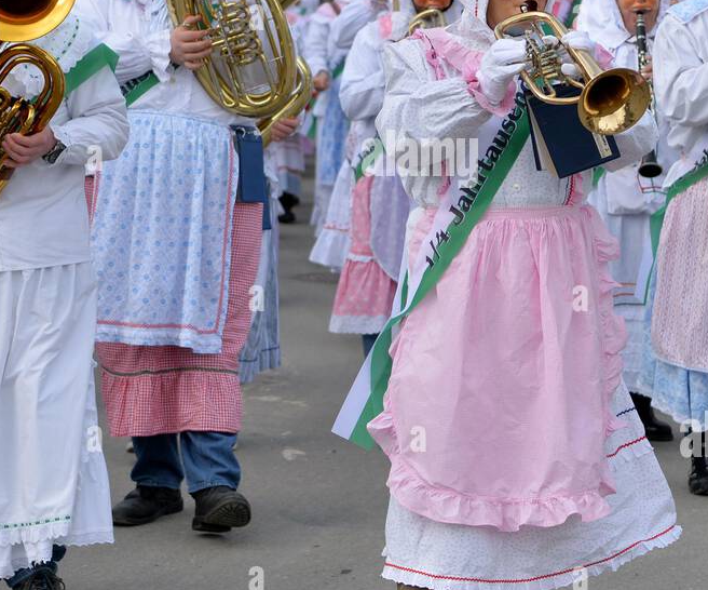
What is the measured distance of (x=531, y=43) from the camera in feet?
17.7

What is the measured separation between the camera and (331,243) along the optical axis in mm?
12046

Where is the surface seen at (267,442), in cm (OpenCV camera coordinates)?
(-35, 60, 897)

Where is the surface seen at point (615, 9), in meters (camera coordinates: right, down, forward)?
(1.09, -1.18, 9.09)

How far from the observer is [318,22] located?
53.9 ft

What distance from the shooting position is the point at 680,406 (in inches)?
311

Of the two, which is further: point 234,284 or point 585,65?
point 234,284

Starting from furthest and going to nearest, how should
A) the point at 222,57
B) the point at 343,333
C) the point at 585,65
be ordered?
1. the point at 343,333
2. the point at 222,57
3. the point at 585,65

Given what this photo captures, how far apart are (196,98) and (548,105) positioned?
212 centimetres

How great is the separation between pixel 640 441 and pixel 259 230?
6.84ft

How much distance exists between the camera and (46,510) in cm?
597

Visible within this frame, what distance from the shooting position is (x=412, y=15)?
8959 millimetres

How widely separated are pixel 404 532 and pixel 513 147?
103 centimetres

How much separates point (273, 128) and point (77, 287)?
76.0 inches

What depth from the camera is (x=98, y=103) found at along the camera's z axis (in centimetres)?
614

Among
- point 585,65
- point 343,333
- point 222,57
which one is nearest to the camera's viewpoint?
point 585,65

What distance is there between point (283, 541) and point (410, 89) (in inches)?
80.2

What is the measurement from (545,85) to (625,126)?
22 centimetres

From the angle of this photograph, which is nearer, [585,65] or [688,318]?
[585,65]

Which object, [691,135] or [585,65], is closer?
[585,65]

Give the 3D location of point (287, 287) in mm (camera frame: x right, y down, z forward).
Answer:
(-414, -44, 13785)

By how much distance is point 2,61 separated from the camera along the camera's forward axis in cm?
578

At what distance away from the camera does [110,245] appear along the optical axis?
7327 millimetres
